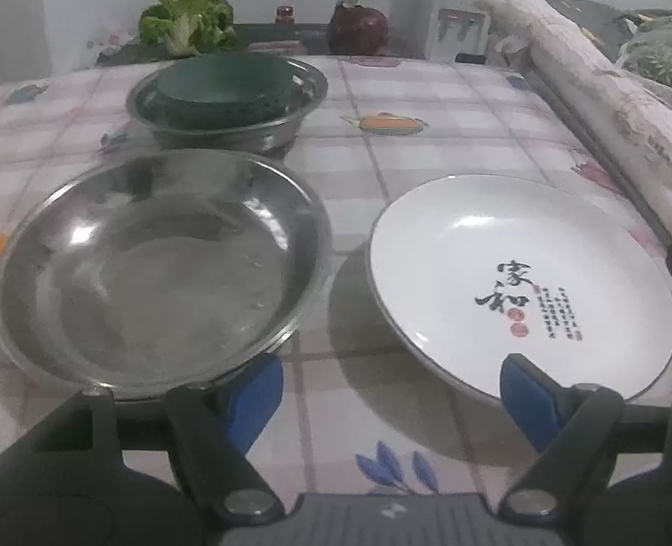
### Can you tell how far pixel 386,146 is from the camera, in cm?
40.0

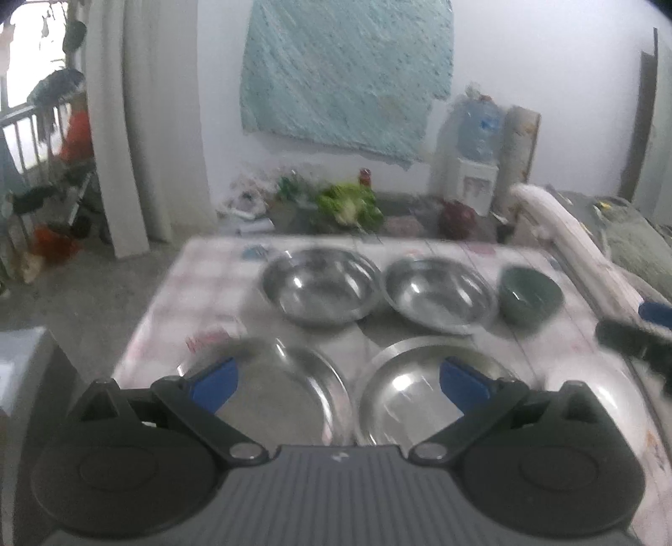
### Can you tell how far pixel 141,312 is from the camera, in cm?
109.3

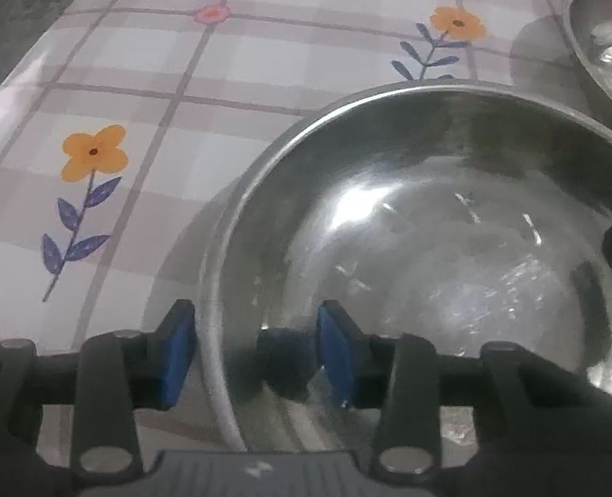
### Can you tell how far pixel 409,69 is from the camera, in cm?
25.0

